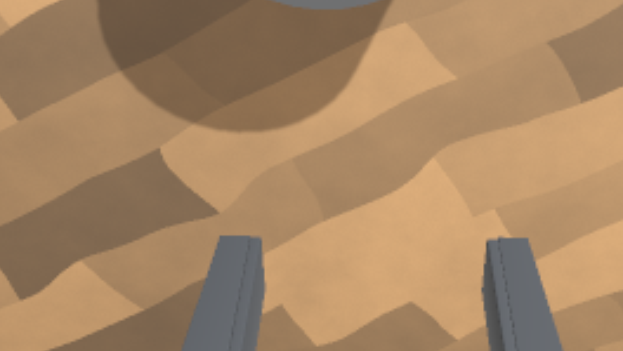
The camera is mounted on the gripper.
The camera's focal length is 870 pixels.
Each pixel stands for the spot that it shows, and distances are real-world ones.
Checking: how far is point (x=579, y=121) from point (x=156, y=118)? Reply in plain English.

They're about 213 mm apart.

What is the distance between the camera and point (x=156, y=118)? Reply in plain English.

It's about 444 mm away.

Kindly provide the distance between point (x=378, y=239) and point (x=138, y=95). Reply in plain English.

~154 mm

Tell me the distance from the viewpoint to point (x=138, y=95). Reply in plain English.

Approximately 436 mm.

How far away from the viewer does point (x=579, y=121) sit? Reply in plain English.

Approximately 427 mm.

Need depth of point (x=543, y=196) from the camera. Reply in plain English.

I'd say 460 mm.

